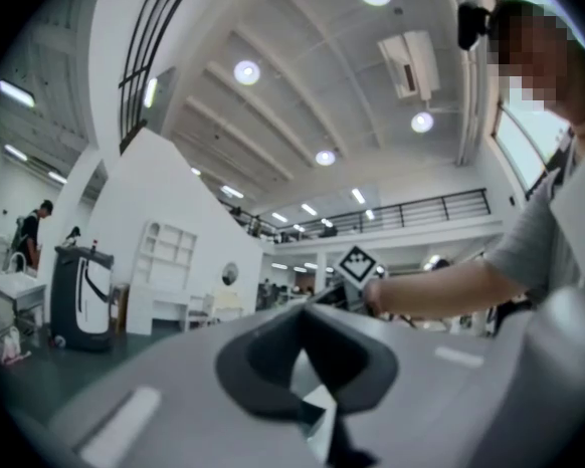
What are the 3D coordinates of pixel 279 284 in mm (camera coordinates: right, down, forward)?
(-764, 3046, 8808)

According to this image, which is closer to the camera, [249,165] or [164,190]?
[164,190]

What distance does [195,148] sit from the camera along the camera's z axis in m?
5.488

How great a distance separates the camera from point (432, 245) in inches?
141.03

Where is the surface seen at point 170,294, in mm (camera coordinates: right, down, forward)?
(-1968, 976, 1981)

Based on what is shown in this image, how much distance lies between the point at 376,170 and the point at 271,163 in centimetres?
419.9

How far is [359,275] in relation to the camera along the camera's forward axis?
23.4 centimetres

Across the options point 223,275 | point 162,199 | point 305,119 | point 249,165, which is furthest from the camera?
point 249,165

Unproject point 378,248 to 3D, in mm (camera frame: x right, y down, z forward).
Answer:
(2406, 415, 3871)

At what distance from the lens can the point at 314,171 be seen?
646.1cm

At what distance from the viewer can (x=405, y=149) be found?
4.011 m

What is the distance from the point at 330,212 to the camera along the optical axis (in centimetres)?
860.8

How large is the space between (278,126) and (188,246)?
15.196 ft

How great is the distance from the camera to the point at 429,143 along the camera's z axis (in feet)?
11.359

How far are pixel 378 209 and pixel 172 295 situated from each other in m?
5.366

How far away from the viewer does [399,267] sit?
6874 mm

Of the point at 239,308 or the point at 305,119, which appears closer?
the point at 239,308

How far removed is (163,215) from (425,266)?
8.698 metres

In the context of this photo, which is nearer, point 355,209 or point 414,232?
point 414,232

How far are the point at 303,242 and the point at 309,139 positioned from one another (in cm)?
397.3

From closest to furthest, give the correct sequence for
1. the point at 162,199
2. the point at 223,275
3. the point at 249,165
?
1. the point at 162,199
2. the point at 223,275
3. the point at 249,165

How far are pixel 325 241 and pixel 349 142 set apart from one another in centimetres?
384.2

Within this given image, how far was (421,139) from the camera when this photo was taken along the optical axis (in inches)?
144.53
